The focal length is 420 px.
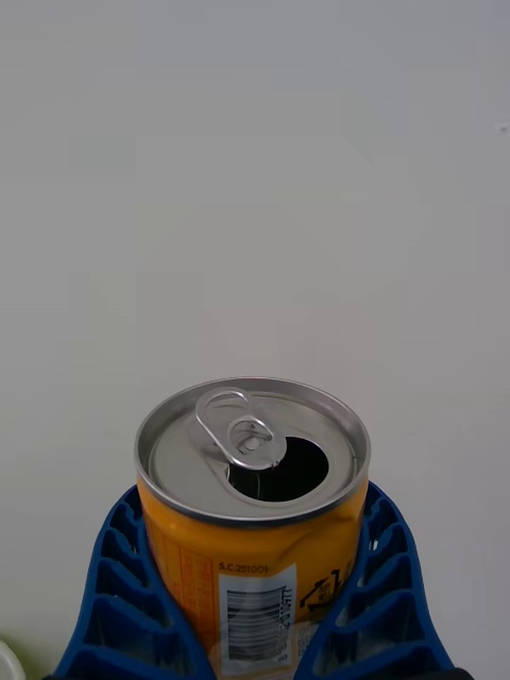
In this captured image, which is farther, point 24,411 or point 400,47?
point 24,411

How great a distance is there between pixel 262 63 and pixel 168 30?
0.181ft

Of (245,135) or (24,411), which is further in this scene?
(24,411)

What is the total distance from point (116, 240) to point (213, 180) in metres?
0.066

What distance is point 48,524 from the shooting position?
0.270 metres

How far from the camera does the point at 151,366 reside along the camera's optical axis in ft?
0.824

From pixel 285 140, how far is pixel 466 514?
0.242 m

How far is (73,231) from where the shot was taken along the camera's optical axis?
24.4 centimetres

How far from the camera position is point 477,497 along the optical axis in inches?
9.69

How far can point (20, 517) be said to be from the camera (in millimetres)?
270

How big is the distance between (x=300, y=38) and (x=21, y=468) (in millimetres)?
303

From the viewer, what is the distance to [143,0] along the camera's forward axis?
224 millimetres

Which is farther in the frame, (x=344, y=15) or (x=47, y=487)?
(x=47, y=487)

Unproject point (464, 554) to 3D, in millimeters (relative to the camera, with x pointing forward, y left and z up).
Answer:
(251, -130, -128)

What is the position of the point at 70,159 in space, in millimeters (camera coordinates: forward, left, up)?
(238, 103, 105)

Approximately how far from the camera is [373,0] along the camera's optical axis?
0.716ft

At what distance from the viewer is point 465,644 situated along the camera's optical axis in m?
0.258
